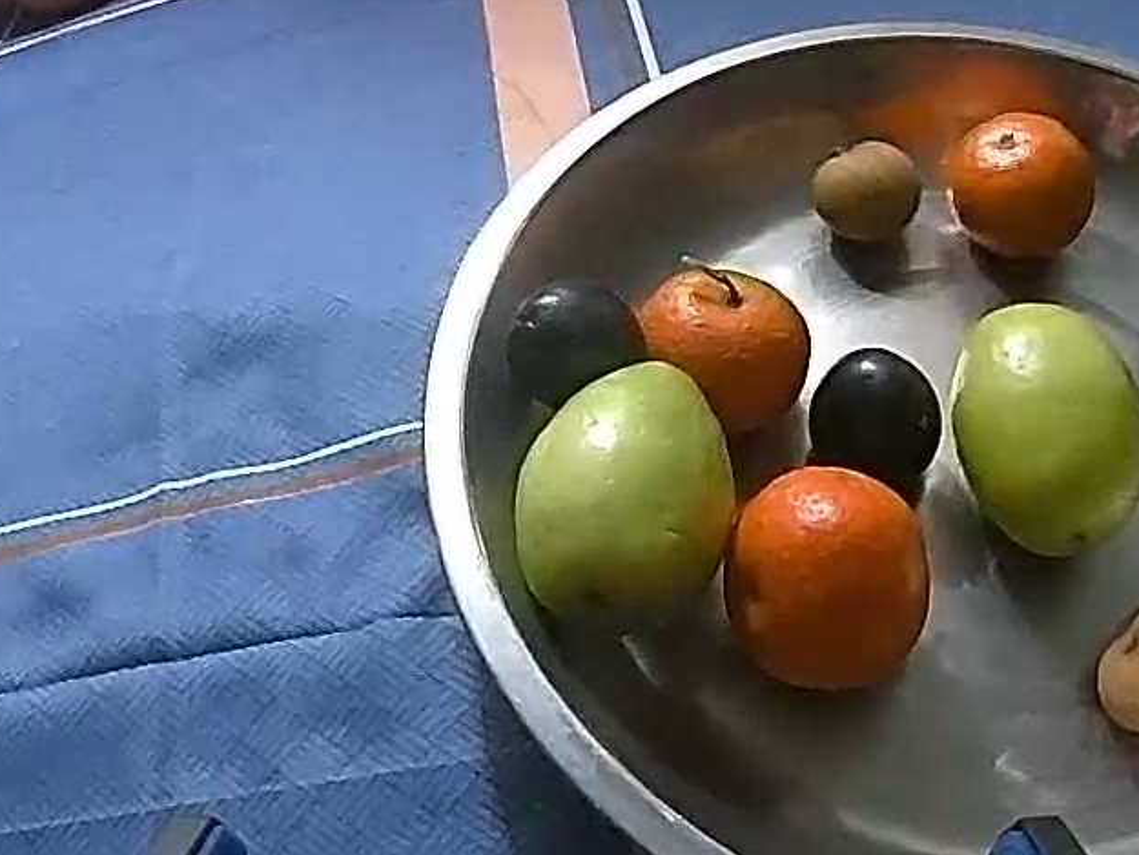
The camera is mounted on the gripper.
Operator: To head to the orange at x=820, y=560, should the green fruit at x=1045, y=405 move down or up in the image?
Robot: down
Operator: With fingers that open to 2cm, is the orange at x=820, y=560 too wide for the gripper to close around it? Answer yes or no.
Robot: yes
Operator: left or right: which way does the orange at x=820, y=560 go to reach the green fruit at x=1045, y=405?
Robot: right
